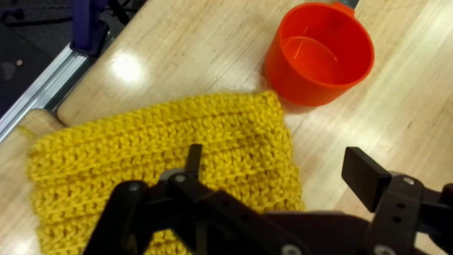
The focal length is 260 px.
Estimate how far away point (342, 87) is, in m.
0.155
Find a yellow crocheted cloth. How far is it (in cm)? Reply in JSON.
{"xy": [121, 148], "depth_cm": 16.5}
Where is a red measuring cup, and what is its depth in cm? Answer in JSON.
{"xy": [320, 56], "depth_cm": 19.7}
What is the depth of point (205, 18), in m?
0.199
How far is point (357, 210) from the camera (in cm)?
18.6
